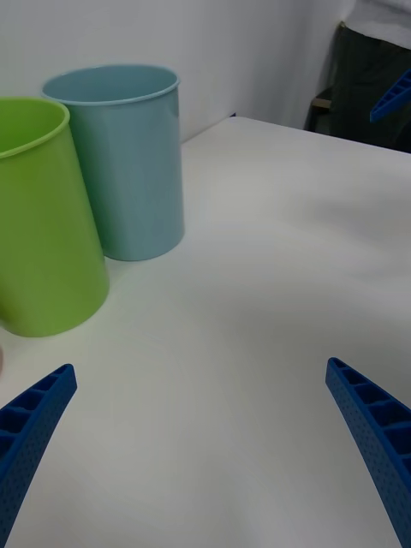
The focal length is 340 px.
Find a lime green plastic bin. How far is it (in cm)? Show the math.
Location: (51, 263)
Edges: (54, 102), (54, 333)
Size in the image = 333 - 102 = 231 px
True size ~ 25.5 cm
Depth = focal length * true size / size in the image = 340 * 25.5 / 231 = 37.5 cm
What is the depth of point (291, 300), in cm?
43.1
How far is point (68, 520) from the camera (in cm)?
26.7
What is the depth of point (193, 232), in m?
0.546
